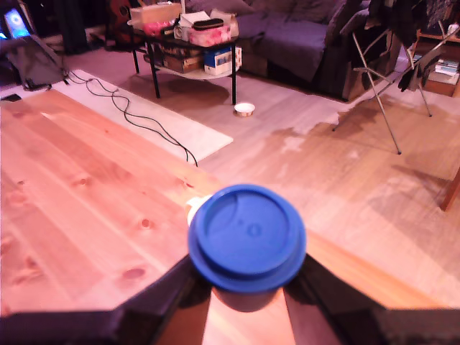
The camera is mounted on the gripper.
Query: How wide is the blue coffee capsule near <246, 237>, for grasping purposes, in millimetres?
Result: 35
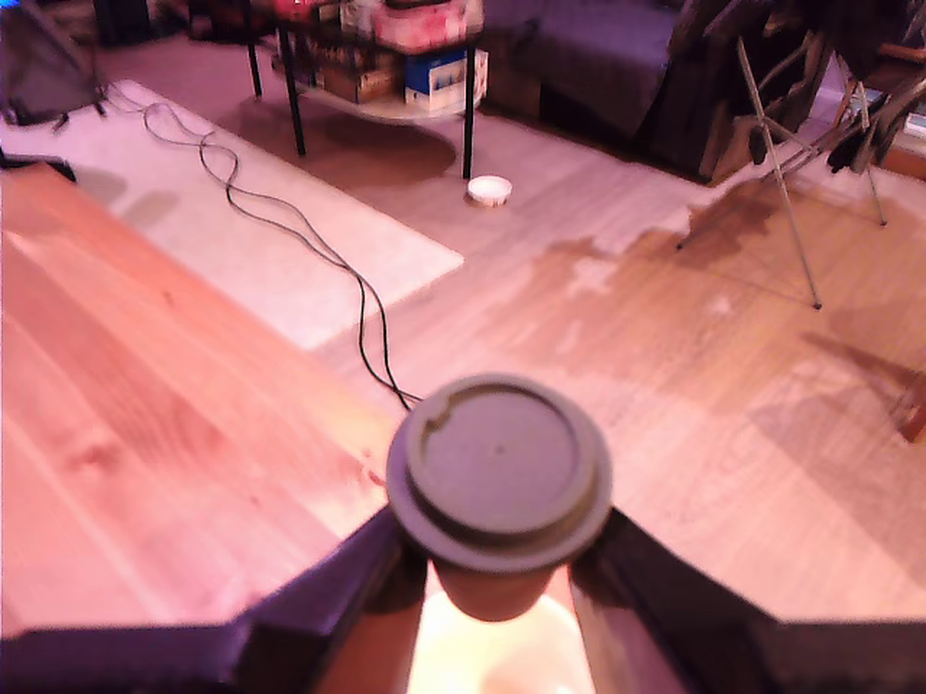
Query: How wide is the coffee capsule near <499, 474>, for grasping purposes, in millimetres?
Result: 35
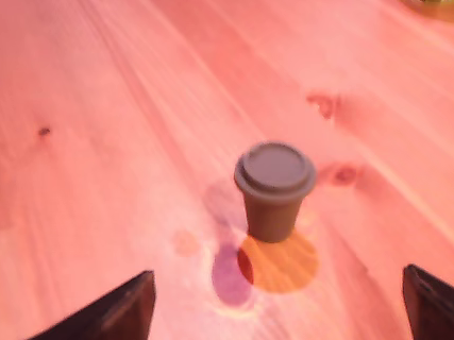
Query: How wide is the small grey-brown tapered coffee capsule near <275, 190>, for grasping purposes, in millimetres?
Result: 32
